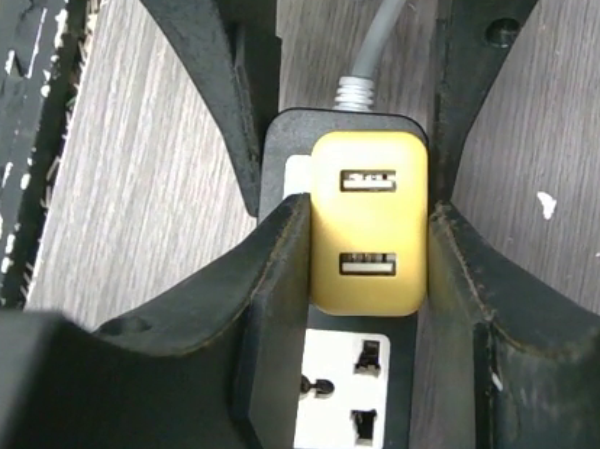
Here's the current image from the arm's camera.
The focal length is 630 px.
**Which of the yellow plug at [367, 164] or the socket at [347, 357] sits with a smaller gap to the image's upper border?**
the yellow plug

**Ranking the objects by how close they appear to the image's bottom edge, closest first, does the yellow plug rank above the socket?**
no

